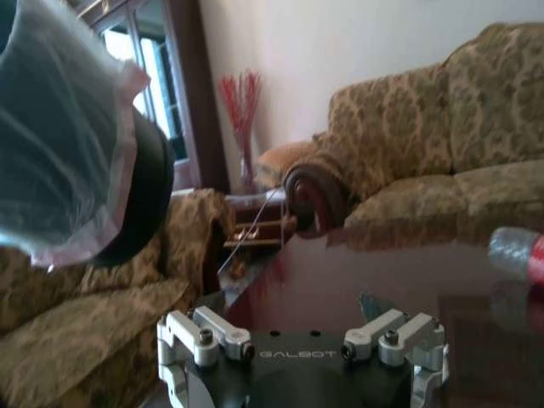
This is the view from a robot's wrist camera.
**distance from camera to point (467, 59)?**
5.2 ft.

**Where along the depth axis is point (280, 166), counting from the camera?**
6.1 ft.

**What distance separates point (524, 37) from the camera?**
4.8 ft.

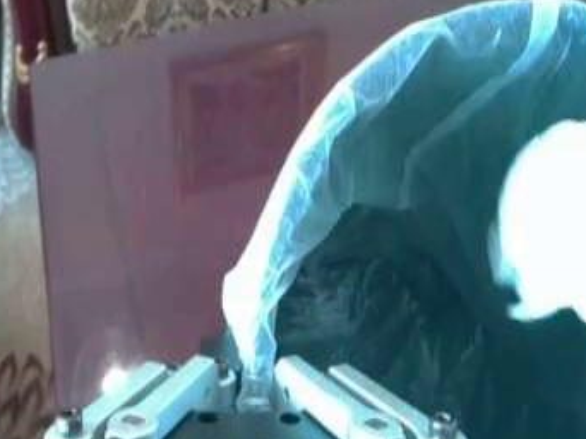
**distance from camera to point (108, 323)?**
2.1 ft.

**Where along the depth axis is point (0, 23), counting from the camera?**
4.5 ft.

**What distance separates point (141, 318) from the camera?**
2.1 ft.

